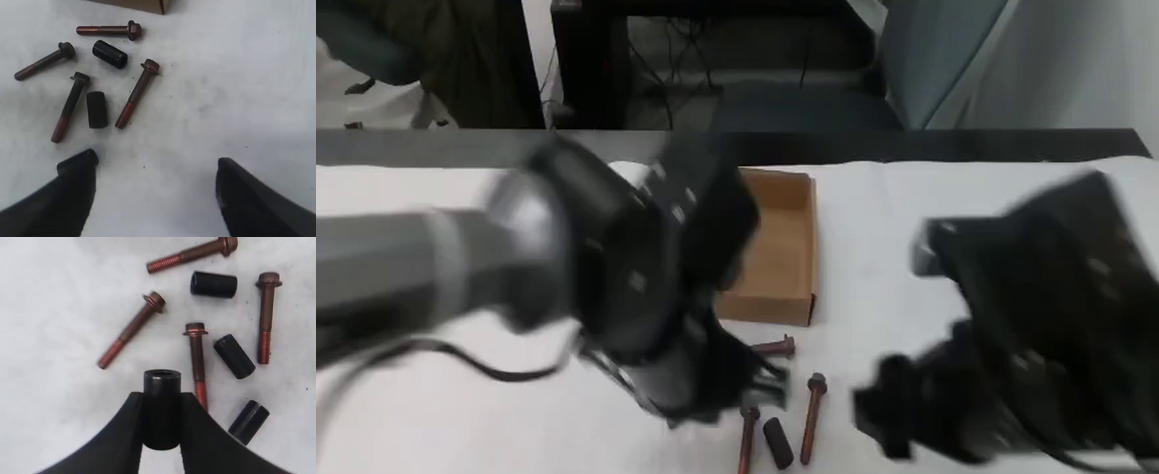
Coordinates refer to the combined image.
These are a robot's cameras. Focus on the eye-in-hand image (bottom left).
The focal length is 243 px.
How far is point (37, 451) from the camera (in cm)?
19.3
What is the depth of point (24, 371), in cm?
19.1
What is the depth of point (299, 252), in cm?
21.1
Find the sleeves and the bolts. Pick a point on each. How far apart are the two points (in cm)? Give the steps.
Sleeves: at (213, 284), depth: about 18.8 cm
Bolts: at (196, 358), depth: about 19.4 cm
Gap in the image plane: about 5.8 cm
Depth gap = 19.4 - 18.8 = 0.6 cm
Straight-line distance = sqrt(gap in the image plane^2 + depth gap^2) = sqrt(5.8^2 + 0.6^2) = 5.8 cm
